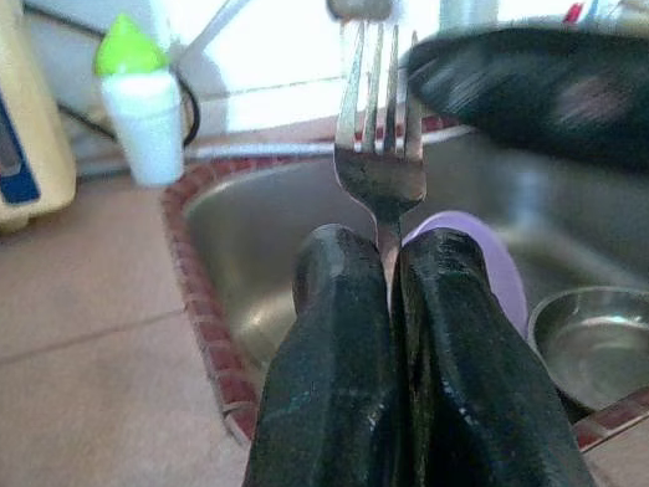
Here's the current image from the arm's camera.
range delta pixel (x=630, y=70) minus pixel (x=294, y=331): 3.3cm
pixel (x=163, y=211)-pixel (x=476, y=9) closer to camera: Pixel (x=163, y=211)
camera range to pixel (x=105, y=426): 19.2cm
